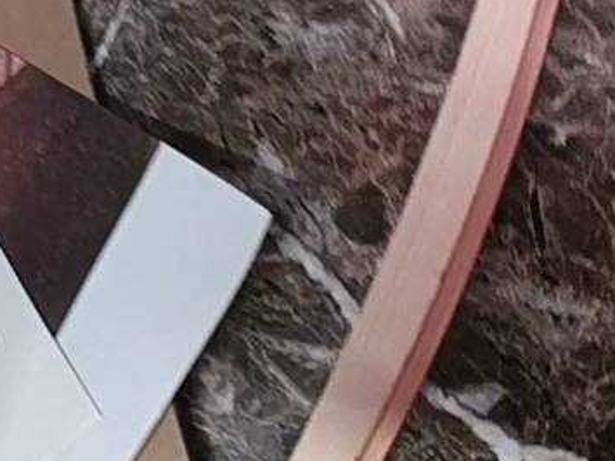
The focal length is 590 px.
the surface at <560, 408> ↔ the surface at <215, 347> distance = 10 centimetres.
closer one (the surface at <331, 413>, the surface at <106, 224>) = The surface at <331, 413>.
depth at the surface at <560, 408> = 14 centimetres.
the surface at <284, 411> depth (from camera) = 17 centimetres.
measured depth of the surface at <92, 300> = 19 centimetres.
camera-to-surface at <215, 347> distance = 18 centimetres.
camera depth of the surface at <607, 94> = 15 centimetres.
